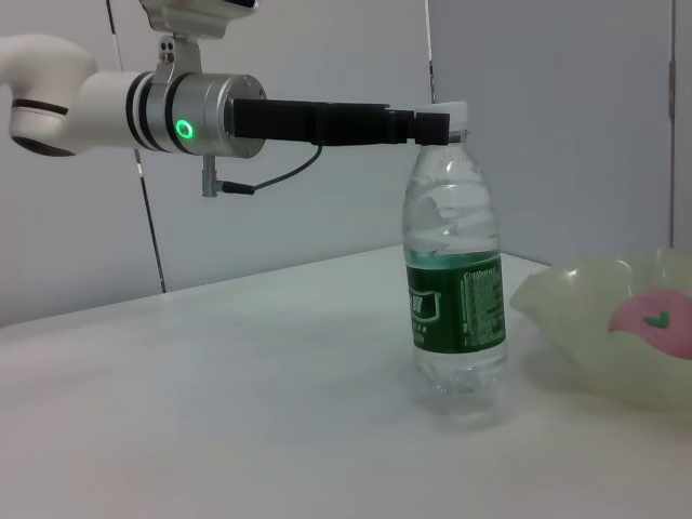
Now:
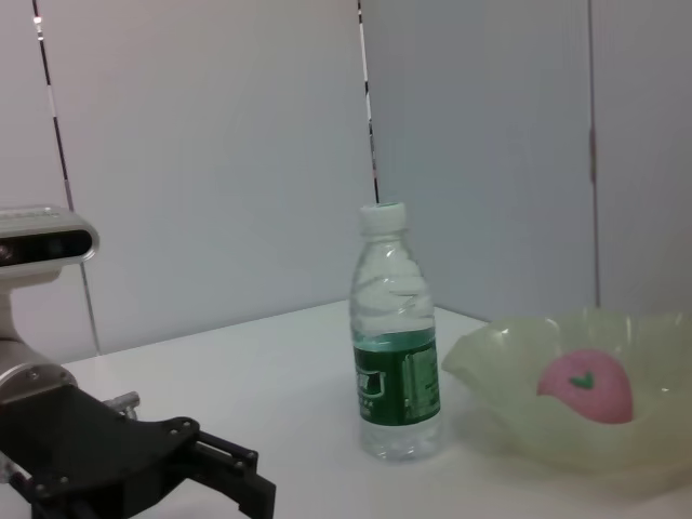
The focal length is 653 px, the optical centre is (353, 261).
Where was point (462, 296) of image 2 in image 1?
[524, 241]
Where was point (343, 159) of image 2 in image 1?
[403, 100]
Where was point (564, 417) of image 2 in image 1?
[640, 353]
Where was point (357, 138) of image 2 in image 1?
[418, 78]
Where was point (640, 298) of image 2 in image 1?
out of view
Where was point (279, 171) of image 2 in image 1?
hidden
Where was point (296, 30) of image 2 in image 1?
out of view
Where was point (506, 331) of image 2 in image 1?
[575, 272]
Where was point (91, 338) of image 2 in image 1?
[156, 277]
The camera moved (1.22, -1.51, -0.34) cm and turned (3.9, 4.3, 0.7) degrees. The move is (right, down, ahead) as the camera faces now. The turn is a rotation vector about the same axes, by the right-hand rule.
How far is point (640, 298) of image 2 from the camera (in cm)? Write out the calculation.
Same point in image 1: out of view, so can't triangulate
Estimated depth ~ 56.1 cm
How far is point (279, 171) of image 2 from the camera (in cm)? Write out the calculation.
Same point in image 1: hidden, so can't triangulate
Estimated depth ~ 86.1 cm
